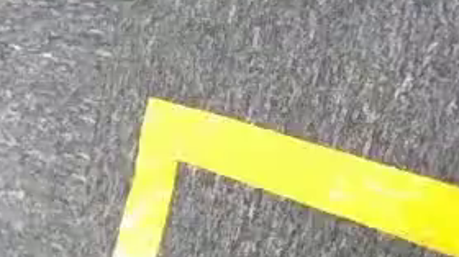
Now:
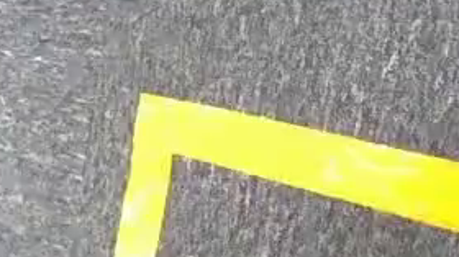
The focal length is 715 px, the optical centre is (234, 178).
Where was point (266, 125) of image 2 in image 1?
[274, 138]
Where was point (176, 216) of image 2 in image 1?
[177, 224]
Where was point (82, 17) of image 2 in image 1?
[94, 16]
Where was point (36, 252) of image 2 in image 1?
[34, 250]
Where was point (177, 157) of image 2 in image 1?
[183, 165]
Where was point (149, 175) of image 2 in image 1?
[153, 181]
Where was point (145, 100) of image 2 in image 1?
[153, 105]
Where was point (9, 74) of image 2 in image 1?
[16, 68]
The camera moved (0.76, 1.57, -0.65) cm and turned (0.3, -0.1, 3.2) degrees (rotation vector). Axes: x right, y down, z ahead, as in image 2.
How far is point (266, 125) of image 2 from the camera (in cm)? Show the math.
Match in image 1: (274, 138)
Lens distortion: small
Without the rotation = (274, 138) rotated by (-0.3, 0.1, -3.2) degrees = (273, 140)
Disparity in y = 140 - 125 = 15 px
Pixels from centre = 140 - 178 = -38 px
Depth = (focal length * move down - pixels from centre * move ahead) / disparity = (715 * 1.57 - (-38) * (-0.65)) / 15 = (1122.55 - 24.7) / 15 = 1097.85 / 15 = 73.2 cm
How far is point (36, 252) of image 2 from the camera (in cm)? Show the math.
Match in image 1: (34, 250)
Lens distortion: small
Without the rotation = (34, 250) rotated by (-0.3, 0.1, -3.2) degrees = (40, 265)
Disparity in y = 265 - 252 = 13 px
Pixels from centre = 265 - 178 = 87 px
Depth = (focal length * move down - pixels from centre * move ahead) / disparity = (715 * 1.57 - 87 * (-0.65)) / 13 = (1122.55 - (-56.55)) / 13 = 1179.1 / 13 = 90.7 cm
